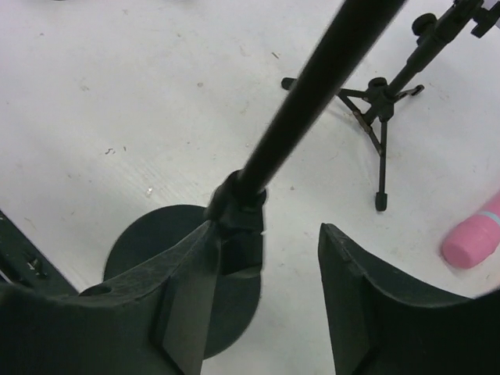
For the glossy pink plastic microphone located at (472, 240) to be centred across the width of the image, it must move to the left.
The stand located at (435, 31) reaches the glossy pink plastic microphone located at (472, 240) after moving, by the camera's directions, 8 cm right, 19 cm down and 8 cm forward.
